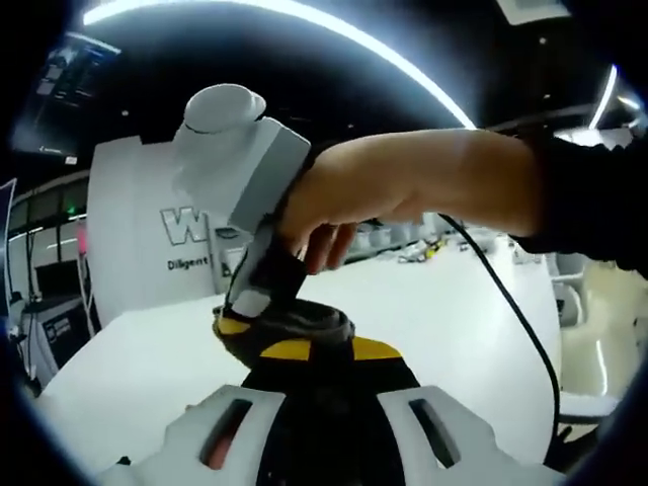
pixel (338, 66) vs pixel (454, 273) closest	Pixel (454, 273)
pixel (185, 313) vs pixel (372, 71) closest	Pixel (185, 313)
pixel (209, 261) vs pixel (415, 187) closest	Pixel (415, 187)
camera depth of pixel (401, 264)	110 centimetres
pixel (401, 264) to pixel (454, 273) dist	42 centimetres
